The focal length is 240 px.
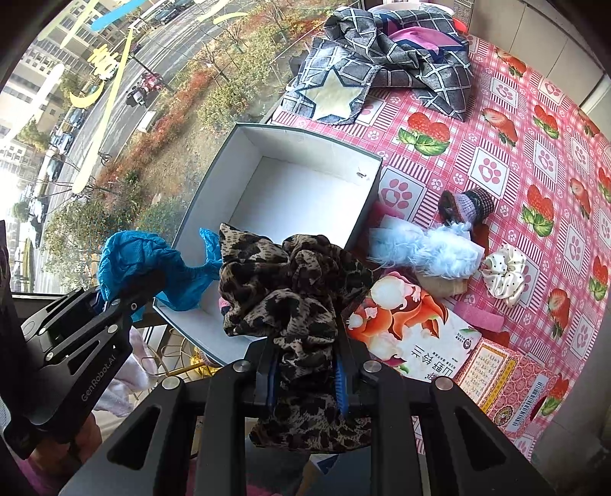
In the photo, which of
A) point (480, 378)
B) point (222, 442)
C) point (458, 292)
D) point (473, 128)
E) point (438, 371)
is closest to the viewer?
point (222, 442)

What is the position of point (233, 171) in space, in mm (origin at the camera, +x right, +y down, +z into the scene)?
(-109, -132, 316)

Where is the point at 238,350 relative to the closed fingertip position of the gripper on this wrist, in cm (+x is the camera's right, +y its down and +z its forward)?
(-9.4, 8.2, 15.8)

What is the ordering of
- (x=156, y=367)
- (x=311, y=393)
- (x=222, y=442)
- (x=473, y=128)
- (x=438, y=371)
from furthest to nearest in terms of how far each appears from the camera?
(x=156, y=367) → (x=473, y=128) → (x=438, y=371) → (x=311, y=393) → (x=222, y=442)

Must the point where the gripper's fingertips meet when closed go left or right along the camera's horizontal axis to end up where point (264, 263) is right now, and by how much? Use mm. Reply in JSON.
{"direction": "left", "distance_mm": 19}

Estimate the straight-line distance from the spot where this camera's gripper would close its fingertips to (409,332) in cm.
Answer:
15.4

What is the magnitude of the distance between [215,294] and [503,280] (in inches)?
16.75

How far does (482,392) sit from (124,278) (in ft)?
1.035

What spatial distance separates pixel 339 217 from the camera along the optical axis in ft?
1.066

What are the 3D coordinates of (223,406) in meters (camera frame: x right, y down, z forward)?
(-0.025, 0.042, 0.055)

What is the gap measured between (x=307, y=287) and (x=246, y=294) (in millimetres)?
25

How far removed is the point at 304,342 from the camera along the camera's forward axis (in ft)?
0.294

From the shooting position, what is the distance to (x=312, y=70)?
13.08 inches

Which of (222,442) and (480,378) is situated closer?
(222,442)

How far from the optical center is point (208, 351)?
0.811 feet

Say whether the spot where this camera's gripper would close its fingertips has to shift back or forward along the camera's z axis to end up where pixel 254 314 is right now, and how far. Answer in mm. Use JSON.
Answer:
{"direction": "back", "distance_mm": 37}

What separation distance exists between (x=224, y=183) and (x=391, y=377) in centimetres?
32.0

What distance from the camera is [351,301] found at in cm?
12.1

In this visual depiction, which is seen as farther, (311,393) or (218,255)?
(218,255)

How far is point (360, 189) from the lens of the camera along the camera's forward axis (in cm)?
32.1

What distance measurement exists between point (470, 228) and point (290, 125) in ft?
1.070

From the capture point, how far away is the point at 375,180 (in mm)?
234

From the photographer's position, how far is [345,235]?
321 millimetres

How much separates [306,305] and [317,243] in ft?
0.101

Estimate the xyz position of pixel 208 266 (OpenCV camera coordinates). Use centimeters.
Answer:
(-8.1, 0.4, 17.9)

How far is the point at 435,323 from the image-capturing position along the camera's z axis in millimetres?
225

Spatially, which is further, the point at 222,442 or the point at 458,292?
the point at 458,292
